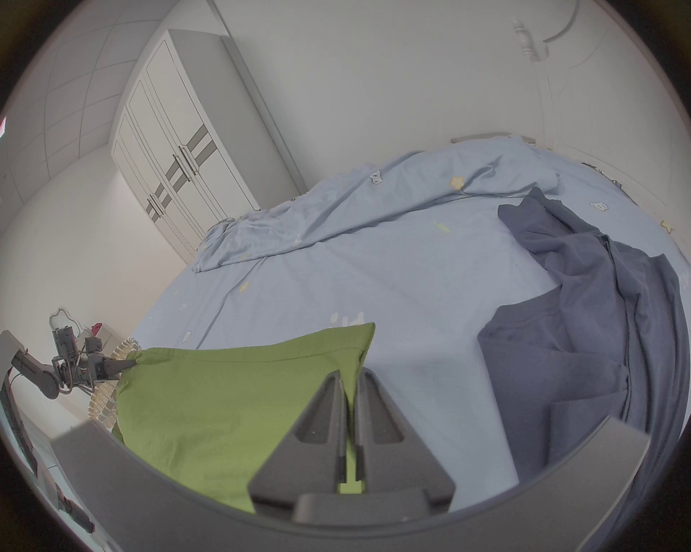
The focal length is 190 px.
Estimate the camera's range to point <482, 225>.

10.1 inches

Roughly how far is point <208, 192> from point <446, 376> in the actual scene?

60.3 inches

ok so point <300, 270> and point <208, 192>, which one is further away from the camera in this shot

point <208, 192>

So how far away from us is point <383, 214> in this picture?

14.8 inches

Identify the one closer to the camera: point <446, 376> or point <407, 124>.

point <446, 376>

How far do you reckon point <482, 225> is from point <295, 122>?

56.8 inches

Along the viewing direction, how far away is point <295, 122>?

42.8 inches

